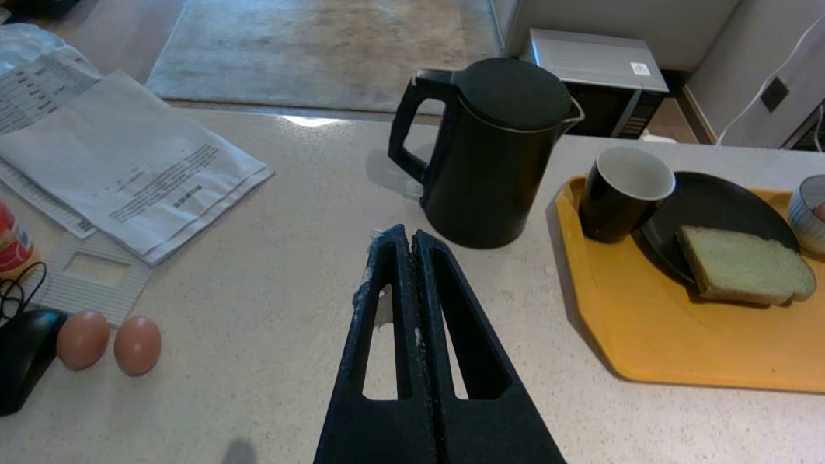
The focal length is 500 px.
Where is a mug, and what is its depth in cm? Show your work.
Pixel: (622, 192)
Edge pixels: (591, 167), (647, 219)
Span in the image = √((647 − 591)² + (219 − 167)²) = 76 px
Real span ≈ 9.3 cm
Depth = focal length × real span / span in the image = 500 × 9.3 / 76 = 61.2 cm
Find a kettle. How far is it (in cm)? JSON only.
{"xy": [491, 152], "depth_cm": 52.5}
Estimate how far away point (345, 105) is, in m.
2.107
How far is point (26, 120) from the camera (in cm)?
69.2
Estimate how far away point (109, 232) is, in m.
0.608
